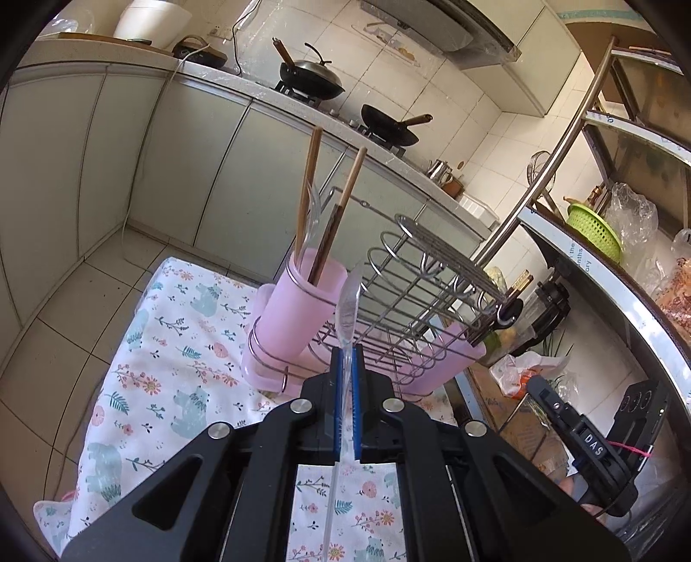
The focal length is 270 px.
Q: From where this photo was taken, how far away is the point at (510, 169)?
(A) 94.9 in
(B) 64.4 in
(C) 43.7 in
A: (C)
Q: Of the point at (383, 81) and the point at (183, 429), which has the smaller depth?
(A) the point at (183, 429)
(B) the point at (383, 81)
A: (A)
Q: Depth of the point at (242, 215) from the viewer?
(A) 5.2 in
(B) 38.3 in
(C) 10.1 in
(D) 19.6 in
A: (B)
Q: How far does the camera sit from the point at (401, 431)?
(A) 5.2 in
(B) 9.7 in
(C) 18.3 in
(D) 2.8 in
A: (D)
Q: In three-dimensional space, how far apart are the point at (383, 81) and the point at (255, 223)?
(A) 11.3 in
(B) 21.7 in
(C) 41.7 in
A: (C)
